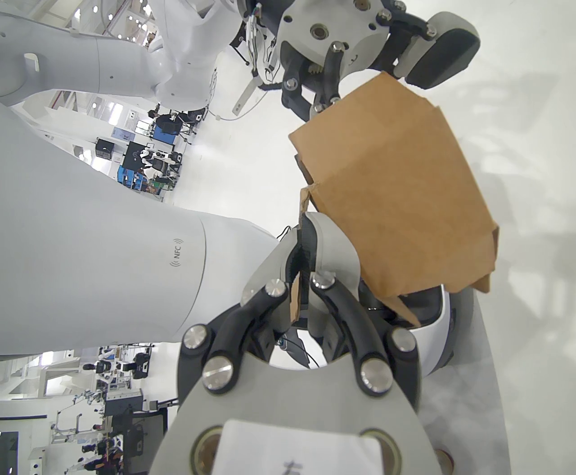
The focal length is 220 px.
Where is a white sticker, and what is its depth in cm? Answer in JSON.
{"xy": [249, 447], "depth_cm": 4.4}
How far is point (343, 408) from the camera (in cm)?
5.1
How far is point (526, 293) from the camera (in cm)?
19.7
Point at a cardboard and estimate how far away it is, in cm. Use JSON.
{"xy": [384, 165], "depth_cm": 11.5}
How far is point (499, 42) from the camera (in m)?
0.246
